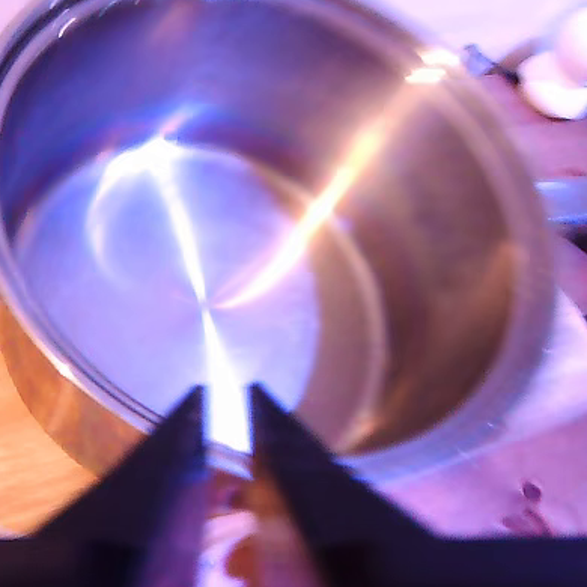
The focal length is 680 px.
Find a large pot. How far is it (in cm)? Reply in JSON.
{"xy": [234, 181], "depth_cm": 39.0}
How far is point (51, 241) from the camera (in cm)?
33.5
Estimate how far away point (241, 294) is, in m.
0.367
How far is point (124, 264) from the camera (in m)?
0.350
